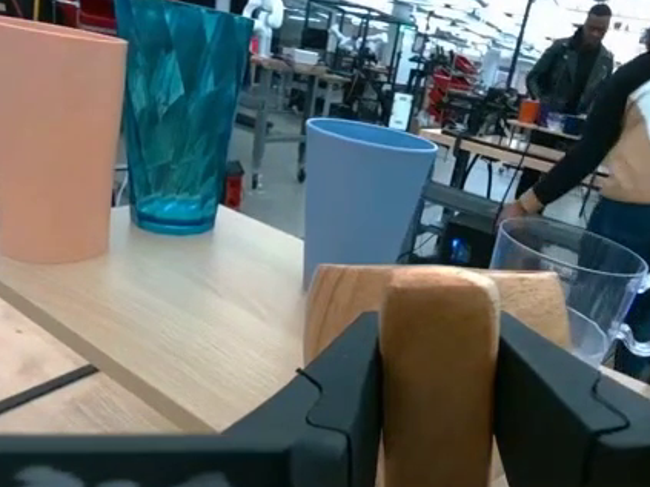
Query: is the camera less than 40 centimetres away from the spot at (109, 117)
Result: Yes.
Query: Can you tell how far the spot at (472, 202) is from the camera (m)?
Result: 2.555 metres.
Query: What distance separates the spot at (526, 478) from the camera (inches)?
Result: 2.9 inches.
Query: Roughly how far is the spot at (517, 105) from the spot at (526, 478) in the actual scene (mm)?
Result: 2902 millimetres.
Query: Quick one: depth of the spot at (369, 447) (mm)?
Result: 75 millimetres.
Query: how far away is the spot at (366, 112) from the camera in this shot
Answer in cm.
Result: 568.1 centimetres.
